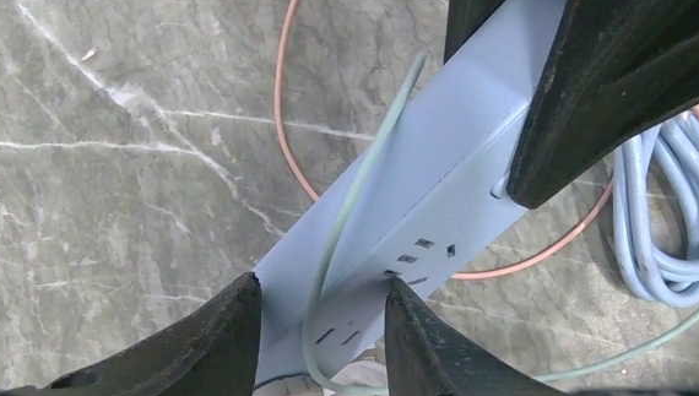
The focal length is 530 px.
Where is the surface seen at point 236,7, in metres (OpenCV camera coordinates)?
(-0.060, -0.101, 0.286)

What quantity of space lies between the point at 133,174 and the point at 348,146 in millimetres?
116

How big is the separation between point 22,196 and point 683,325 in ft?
1.14

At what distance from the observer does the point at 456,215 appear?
13.4 cm

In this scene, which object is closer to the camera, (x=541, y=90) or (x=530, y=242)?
(x=541, y=90)

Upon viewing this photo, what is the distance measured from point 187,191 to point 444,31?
0.520 feet

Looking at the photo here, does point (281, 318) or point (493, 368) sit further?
point (281, 318)

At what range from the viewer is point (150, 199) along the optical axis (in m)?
0.28

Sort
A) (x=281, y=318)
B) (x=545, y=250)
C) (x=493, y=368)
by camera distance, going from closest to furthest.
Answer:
(x=493, y=368)
(x=281, y=318)
(x=545, y=250)

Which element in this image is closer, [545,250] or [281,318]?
[281,318]

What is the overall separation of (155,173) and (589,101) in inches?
9.05

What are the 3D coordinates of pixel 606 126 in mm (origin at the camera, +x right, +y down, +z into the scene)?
(57, -16, 119)

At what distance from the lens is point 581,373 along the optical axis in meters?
0.26

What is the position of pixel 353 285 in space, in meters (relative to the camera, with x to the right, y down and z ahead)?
(0.001, 0.023, 0.137)

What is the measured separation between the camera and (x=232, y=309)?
0.11 meters

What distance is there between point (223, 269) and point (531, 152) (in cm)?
19.3

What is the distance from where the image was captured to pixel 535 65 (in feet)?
0.39

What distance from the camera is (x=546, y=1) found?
0.399 ft

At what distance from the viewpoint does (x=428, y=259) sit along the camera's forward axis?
143mm

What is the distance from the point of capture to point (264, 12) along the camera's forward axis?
0.28m

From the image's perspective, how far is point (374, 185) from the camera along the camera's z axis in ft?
0.44

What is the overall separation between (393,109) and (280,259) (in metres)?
0.05

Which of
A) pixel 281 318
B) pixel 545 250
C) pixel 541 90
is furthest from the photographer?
pixel 545 250
